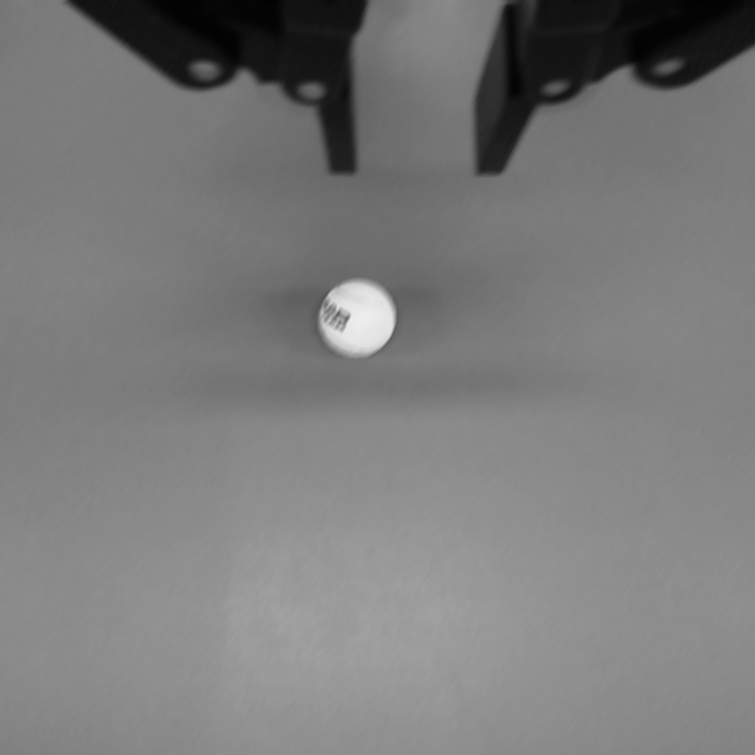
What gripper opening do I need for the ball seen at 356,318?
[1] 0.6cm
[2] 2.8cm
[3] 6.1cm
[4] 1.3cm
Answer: [3] 6.1cm
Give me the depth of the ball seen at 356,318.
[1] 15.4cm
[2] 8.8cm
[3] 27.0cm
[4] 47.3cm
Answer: [4] 47.3cm
